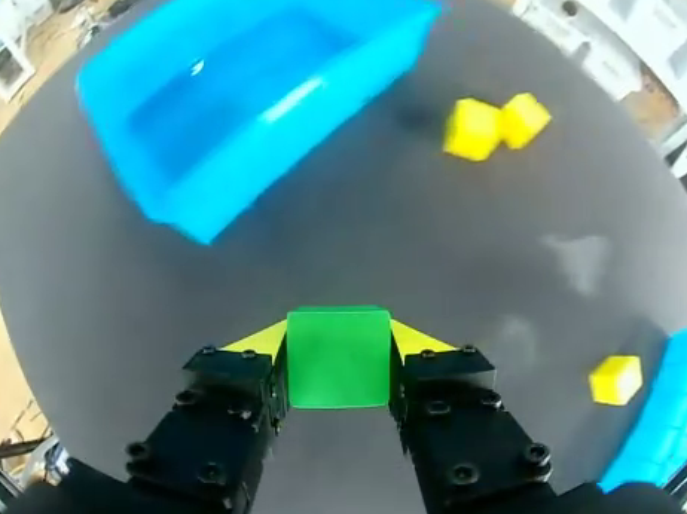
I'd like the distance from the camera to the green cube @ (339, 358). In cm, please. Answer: 9.8 cm or so.
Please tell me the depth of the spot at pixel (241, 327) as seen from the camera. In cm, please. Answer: That's 18.6 cm.
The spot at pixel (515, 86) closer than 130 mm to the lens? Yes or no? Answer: no
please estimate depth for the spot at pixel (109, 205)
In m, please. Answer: About 0.198 m from the camera.
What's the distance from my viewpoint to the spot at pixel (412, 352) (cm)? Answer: The spot at pixel (412, 352) sits about 9.0 cm away.
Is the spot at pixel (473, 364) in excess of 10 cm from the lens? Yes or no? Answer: no
